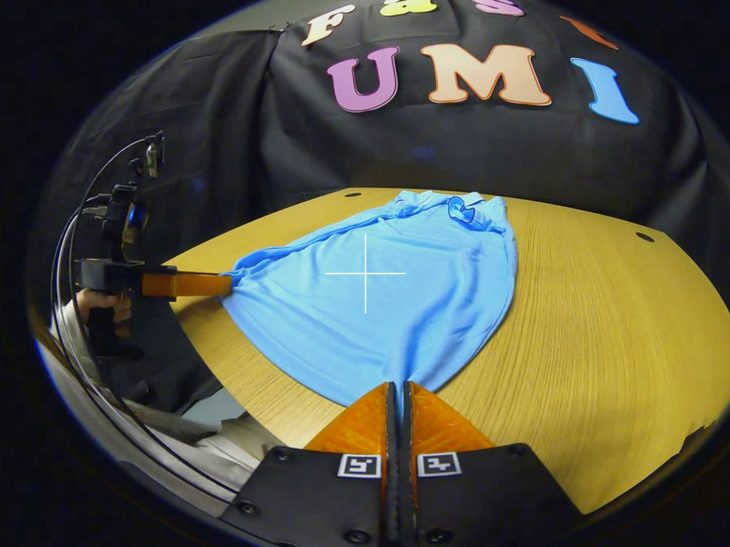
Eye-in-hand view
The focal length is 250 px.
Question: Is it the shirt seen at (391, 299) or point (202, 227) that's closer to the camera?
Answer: shirt seen at (391, 299)

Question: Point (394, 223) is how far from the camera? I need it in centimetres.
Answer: 44.3

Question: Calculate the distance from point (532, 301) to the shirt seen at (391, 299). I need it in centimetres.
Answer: 14.3

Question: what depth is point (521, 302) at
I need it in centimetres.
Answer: 20.3

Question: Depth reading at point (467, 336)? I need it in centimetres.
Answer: 18.0

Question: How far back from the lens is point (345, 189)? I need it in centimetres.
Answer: 85.8

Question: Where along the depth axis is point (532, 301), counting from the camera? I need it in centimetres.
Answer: 20.1

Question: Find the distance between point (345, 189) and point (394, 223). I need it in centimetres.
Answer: 49.6

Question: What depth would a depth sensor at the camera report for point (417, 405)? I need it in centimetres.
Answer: 10.9

